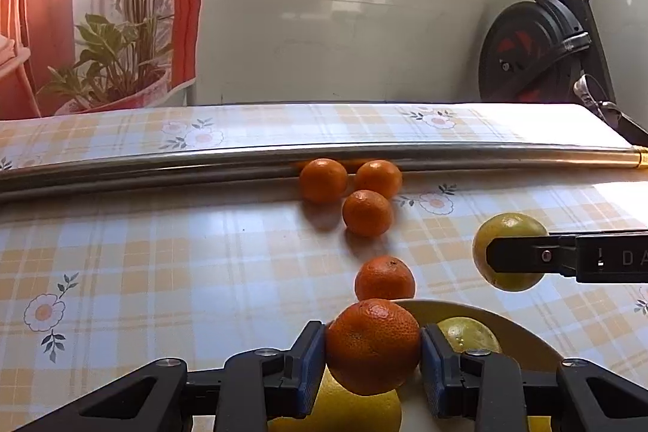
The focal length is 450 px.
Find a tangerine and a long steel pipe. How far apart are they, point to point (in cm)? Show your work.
Tangerine: at (373, 346), depth ~ 13.8 cm
Long steel pipe: at (244, 164), depth ~ 35.4 cm
Difference in the image plane ~ 13.7 cm
Depth difference = 35.4 - 13.8 = 21.6 cm
Distance = sqrt(difference in the image plane**2 + depth difference**2) = sqrt(13.7**2 + 21.6**2) = 25.6 cm
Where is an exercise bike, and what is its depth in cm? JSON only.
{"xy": [543, 52], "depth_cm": 120.8}
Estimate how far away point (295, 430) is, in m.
0.178
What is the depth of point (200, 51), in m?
1.276
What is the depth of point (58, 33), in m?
0.679
